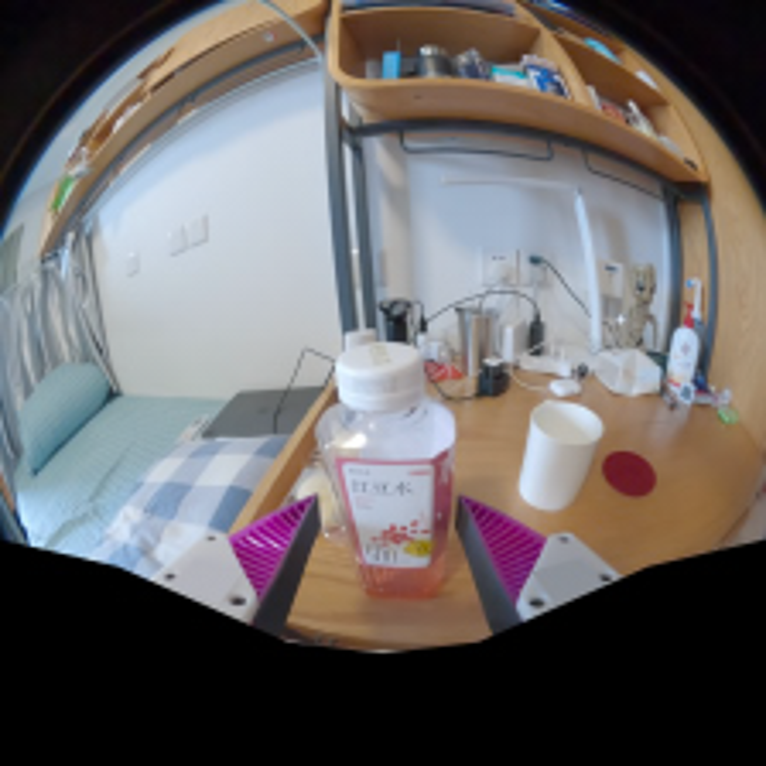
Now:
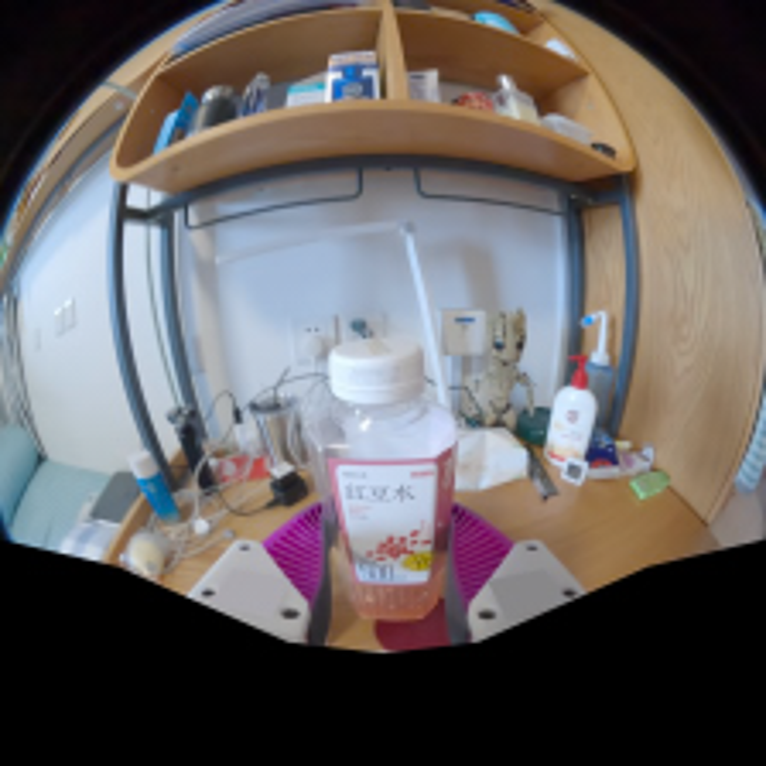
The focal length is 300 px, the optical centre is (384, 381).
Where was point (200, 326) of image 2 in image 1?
[387, 243]
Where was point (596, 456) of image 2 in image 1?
[697, 386]
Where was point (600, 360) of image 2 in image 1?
[696, 316]
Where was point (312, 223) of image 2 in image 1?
[497, 173]
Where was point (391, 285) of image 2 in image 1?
[559, 232]
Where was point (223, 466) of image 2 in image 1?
hidden
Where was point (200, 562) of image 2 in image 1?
hidden
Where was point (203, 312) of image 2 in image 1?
[392, 231]
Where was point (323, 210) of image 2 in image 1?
[505, 164]
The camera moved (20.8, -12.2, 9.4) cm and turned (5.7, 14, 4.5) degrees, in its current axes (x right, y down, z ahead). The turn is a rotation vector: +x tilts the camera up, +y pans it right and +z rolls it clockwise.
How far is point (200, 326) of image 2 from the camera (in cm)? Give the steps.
Same point in image 1: (387, 243)
Lens distortion: too large to triangulate
Depth ≈ 51.3 cm
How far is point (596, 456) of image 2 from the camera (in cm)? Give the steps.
Same point in image 1: (697, 386)
Lens distortion: too large to triangulate
Depth ≈ 40.5 cm
